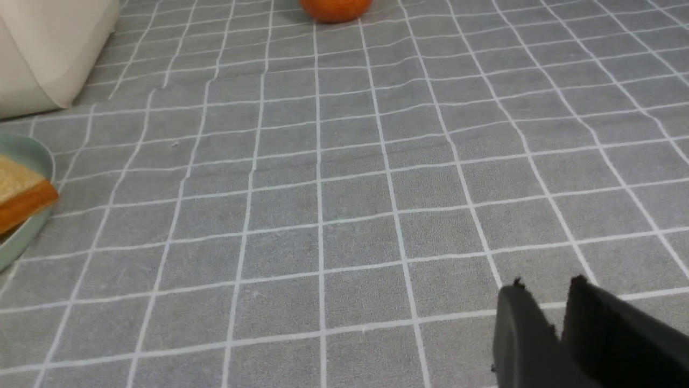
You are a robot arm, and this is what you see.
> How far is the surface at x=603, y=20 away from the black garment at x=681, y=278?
I don't see the black garment anywhere in the frame.
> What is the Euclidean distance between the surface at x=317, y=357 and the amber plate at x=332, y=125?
The camera can't see the amber plate from here.
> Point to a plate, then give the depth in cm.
x=21, y=236, 32.6 centimeters
